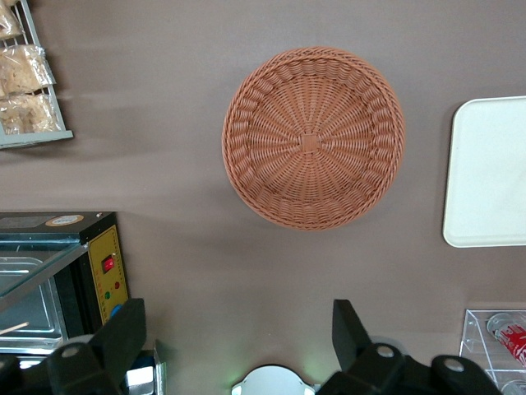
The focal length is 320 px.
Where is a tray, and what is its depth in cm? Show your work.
Location: (485, 216)
Edges: (484, 99), (484, 246)
Size in pixels = 246 − 99 = 147 px
Physical size ≈ 26.7 cm
Depth = focal length × physical size / size in pixels = 320 × 26.7 / 147 = 58.1 cm
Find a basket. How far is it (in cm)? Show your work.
Location: (313, 131)
Edges: (313, 47), (313, 230)
Size in pixels = 230 − 47 = 183 px
Physical size ≈ 29.1 cm
Depth = focal length × physical size / size in pixels = 320 × 29.1 / 183 = 50.9 cm
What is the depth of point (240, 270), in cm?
64.7
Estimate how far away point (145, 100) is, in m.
0.57
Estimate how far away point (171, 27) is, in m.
0.53
